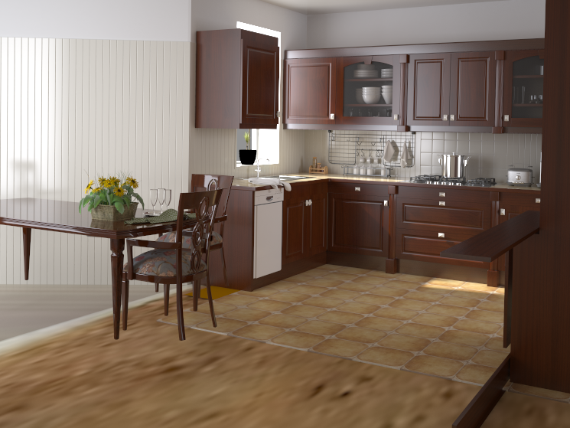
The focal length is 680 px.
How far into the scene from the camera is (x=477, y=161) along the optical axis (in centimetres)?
611

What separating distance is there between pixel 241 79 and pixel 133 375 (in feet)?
8.19

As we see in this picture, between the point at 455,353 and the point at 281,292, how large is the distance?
1730mm

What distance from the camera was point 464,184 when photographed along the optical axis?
5748 millimetres

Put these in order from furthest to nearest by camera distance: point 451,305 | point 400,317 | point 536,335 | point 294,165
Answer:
point 294,165 > point 451,305 > point 400,317 > point 536,335

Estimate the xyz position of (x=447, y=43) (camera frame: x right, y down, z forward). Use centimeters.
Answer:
(141, -147, 569)

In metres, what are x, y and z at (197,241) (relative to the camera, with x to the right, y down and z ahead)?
(-0.45, 0.14, 3.55)

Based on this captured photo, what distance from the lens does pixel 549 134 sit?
3244 millimetres

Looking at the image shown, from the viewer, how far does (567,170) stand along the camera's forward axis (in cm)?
322

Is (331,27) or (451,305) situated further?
(331,27)

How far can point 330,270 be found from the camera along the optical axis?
612cm

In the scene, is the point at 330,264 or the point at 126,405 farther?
the point at 330,264

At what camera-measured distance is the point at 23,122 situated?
5382 mm

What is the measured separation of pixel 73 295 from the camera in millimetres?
5215

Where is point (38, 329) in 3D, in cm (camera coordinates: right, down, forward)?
(-152, 71, 436)

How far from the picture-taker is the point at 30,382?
349 centimetres

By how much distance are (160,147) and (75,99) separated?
76cm

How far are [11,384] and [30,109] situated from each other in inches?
103

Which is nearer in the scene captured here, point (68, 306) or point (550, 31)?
point (550, 31)

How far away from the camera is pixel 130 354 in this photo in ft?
12.8

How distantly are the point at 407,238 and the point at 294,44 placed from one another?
2.29 metres

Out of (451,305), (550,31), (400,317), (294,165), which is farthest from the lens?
(294,165)

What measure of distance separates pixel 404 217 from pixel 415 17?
76.2 inches
